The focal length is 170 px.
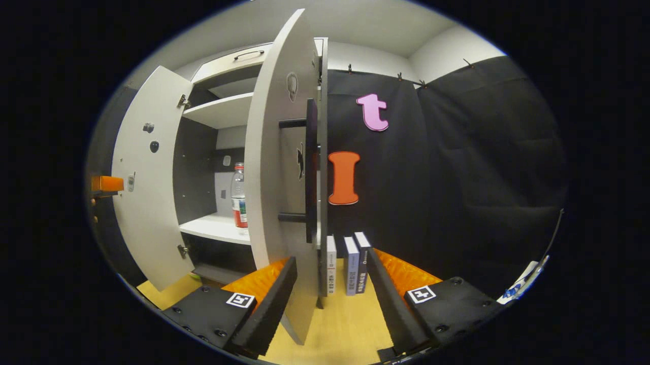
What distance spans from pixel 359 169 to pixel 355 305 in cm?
73.0

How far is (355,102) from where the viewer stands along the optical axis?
0.825 metres

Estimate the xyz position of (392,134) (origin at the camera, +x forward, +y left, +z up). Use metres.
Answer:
(0.830, -0.381, 0.340)

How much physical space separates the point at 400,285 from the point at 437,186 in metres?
0.958

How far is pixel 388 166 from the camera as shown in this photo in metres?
0.836

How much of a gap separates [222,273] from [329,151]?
0.800 metres

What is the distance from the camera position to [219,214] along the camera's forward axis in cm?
61.9

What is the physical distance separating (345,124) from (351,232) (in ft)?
2.207

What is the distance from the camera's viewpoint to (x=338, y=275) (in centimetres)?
68.7

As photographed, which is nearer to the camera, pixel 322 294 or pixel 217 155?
pixel 322 294

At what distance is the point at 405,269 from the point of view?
0.094m

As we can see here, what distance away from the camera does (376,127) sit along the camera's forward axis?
82.4cm

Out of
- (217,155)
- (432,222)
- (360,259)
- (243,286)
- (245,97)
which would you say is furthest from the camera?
(432,222)

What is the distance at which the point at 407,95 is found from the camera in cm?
82.9

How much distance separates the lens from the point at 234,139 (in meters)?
0.634

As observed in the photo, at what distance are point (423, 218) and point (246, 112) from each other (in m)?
1.108

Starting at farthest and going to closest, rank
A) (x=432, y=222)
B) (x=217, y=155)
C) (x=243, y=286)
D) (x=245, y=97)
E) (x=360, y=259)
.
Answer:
1. (x=432, y=222)
2. (x=217, y=155)
3. (x=360, y=259)
4. (x=245, y=97)
5. (x=243, y=286)

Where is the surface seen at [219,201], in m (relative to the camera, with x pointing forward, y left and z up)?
(0.659, 0.510, -0.083)

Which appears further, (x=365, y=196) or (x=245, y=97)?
(x=365, y=196)

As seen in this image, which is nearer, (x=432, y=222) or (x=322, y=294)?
(x=322, y=294)

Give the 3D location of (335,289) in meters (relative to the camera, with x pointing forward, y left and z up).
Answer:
(0.569, -0.044, -0.508)

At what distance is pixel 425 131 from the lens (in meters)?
0.839

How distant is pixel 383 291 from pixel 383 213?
2.719 feet
